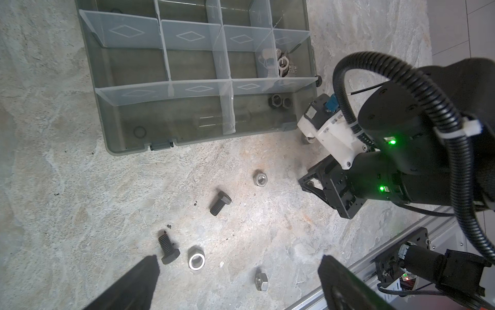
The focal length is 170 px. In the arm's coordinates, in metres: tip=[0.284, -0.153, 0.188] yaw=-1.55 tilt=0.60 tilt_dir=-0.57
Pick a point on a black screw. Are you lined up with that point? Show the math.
Black screw: at (171, 252)
Going straight down, the gripper lands at: (195, 203)
Offset right in the picture: about -0.034 m
Offset up in the picture: about -0.058 m
Picture right, in the arm's axes = (cos(yaw), sin(yaw)) = (cos(-1.55), sin(-1.55)) = (0.021, -1.000)
Picture up, in the arm's axes = (-sin(yaw), cos(yaw)) = (1.000, 0.021)
Move = offset right * picture right + offset up * picture up = -0.034 * (0.021, -1.000) + (-0.058) * (1.000, 0.021) = (-0.059, 0.033) m
Goal = tip + move = (0.284, -0.153) + (-0.059, 0.033) = (0.225, -0.120) m
Distance to move = sqrt((-0.059)^2 + 0.033^2) = 0.068 m
Lined up (within 0.02 m)? 0.068 >= 0.02, so no
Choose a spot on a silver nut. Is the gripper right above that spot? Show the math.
Silver nut: at (262, 279)
Going straight down, the gripper lands at: (195, 203)
Offset right in the picture: about 0.106 m
Offset up in the picture: about -0.121 m
Picture right, in the arm's axes = (cos(yaw), sin(yaw)) = (cos(-1.55), sin(-1.55)) = (0.021, -1.000)
Picture up, in the arm's axes = (-sin(yaw), cos(yaw)) = (1.000, 0.021)
Move = offset right * picture right + offset up * picture up = 0.106 * (0.021, -1.000) + (-0.121) * (1.000, 0.021) = (-0.119, -0.109) m
Goal = tip + move = (0.284, -0.153) + (-0.119, -0.109) = (0.165, -0.262) m
Distance to move = sqrt((-0.119)^2 + (-0.109)^2) = 0.161 m
Lined up (within 0.02 m)? 0.161 >= 0.02, so no
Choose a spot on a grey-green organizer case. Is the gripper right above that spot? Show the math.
Grey-green organizer case: at (183, 58)
Going straight down, the gripper lands at: (195, 203)
Offset right in the picture: about -0.018 m
Offset up in the picture: about 0.199 m
Picture right, in the arm's axes = (cos(yaw), sin(yaw)) = (cos(-1.55), sin(-1.55)) = (0.021, -1.000)
Picture up, in the arm's axes = (-sin(yaw), cos(yaw)) = (1.000, 0.021)
Move = offset right * picture right + offset up * picture up = -0.018 * (0.021, -1.000) + 0.199 * (1.000, 0.021) = (0.199, 0.022) m
Goal = tip + move = (0.284, -0.153) + (0.199, 0.022) = (0.483, -0.131) m
Distance to move = sqrt(0.199^2 + 0.022^2) = 0.200 m
Lined up (within 0.02 m)? 0.200 >= 0.02, so no
